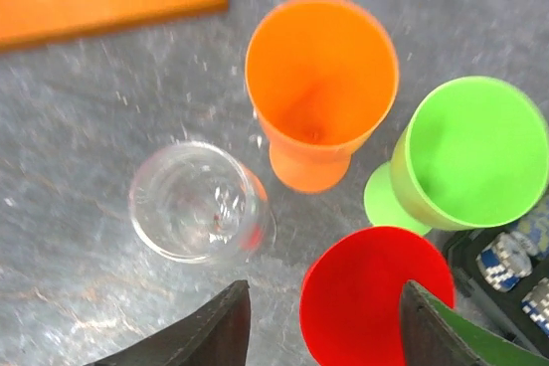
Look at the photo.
- For a robot that picked up the orange cup located at (320, 54), which way would it carry it to reach the green cup located at (463, 178), left or right in the frame?
- Right.
- Looking from the orange cup located at (320, 54) in the image, is the green cup located at (463, 178) up or down?
- Down.
